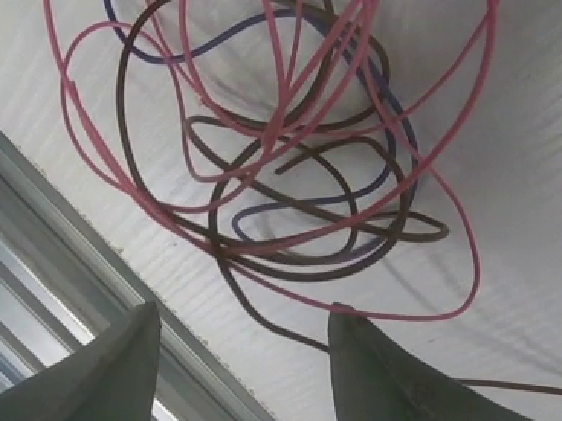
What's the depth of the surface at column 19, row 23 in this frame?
about 18.3 cm

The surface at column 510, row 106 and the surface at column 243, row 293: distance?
about 10.2 cm

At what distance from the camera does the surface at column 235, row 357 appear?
about 22.0 cm

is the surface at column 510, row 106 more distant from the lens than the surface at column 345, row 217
no

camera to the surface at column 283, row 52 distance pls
about 16.4 cm

